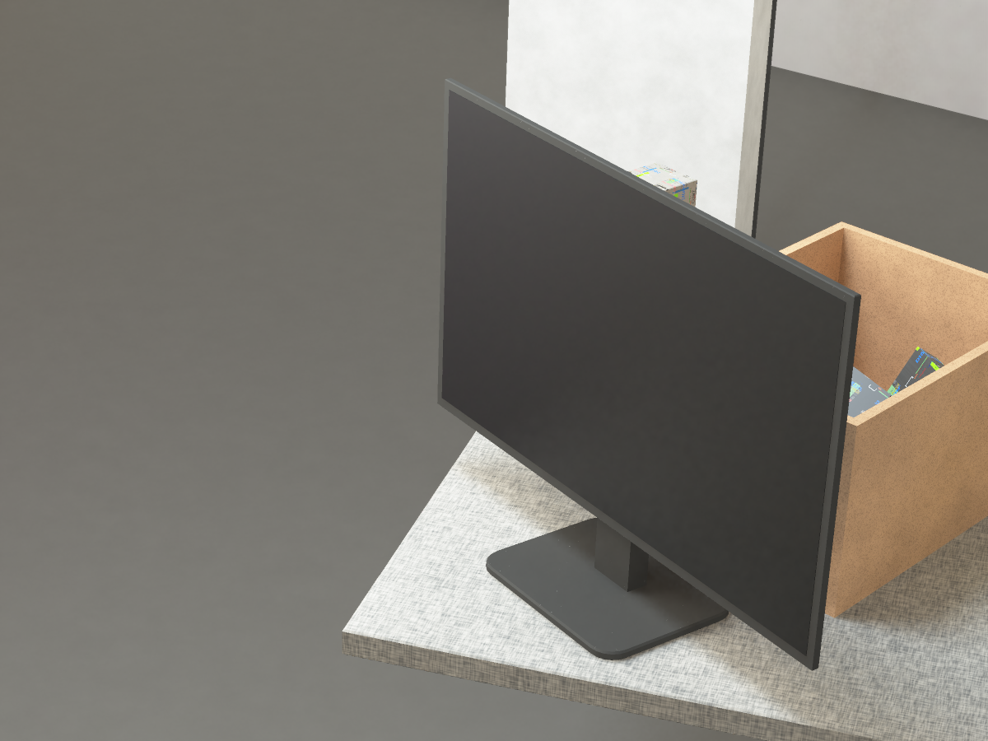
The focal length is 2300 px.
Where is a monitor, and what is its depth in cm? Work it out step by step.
Location: (641, 389)
Edges: (628, 656), (653, 185)
Size in the image = √((653 - 628)² + (656 - 185)²) = 472 px
Actual size ≈ 46.5 cm
Depth = focal length · actual size / size in the image = 2300 · 46.5 / 472 = 226.6 cm
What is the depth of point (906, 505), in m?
2.353
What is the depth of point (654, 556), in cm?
225.8
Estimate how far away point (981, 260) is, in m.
4.987
